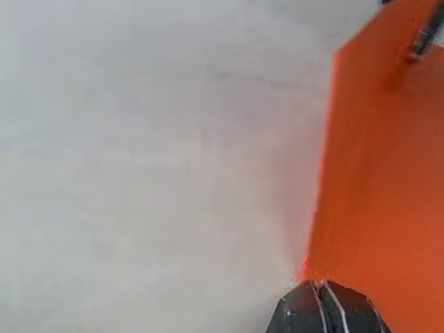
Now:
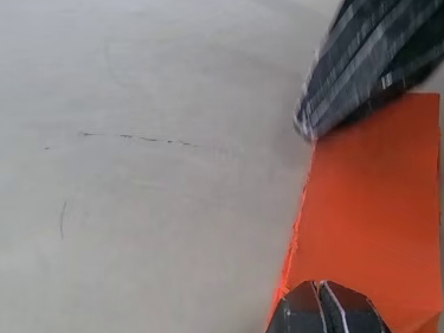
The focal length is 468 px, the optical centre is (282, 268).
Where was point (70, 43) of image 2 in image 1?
[210, 9]
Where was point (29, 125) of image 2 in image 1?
[174, 70]
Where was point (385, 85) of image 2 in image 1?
moved
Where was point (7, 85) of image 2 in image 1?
[157, 39]
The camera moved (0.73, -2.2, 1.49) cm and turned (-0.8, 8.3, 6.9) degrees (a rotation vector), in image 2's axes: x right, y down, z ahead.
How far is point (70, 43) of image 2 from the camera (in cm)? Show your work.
Match in image 1: (210, 9)
Lens distortion: small
Without the rotation = (210, 9) rotated by (0.8, -8.3, -6.9) degrees = (105, 5)
Disparity in y = 5 − 43 = -38 px
Pixels from centre = 5 − 268 = -263 px
Depth = (focal length × move down − pixels from centre × move ahead) / disparity = (468 × (-2.2) − (-263) × 1.49) / (-38) = (-1029.6 − (-391.87)) / (-38) = -637.73 / (-38) = 16.8 cm
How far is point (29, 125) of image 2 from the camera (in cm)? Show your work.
Match in image 1: (174, 70)
Lens distortion: small
Without the rotation = (174, 70) rotated by (0.8, -8.3, -6.9) degrees = (74, 72)
Disparity in y = 72 − 125 = -53 px
Pixels from centre = 72 − 268 = -196 px
Depth = (focal length × move down − pixels from centre × move ahead) / disparity = (468 × (-2.2) − (-196) × 1.49) / (-53) = (-1029.6 − (-292.04)) / (-53) = -737.56 / (-53) = 13.9 cm
